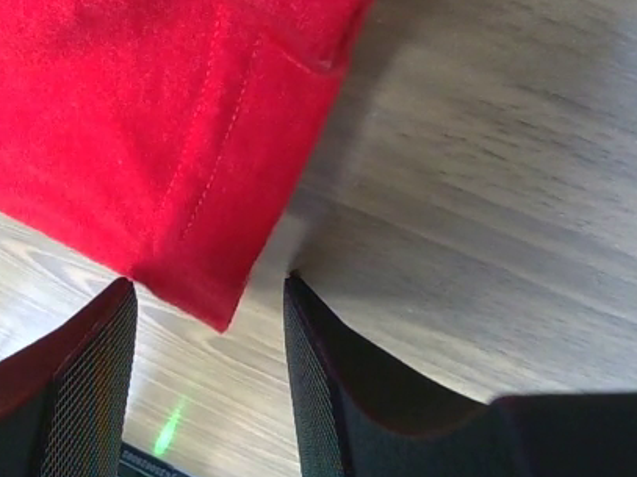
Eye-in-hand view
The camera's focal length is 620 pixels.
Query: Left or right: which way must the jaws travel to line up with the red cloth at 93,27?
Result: left
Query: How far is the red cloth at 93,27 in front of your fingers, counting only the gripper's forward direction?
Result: about 1.3 cm
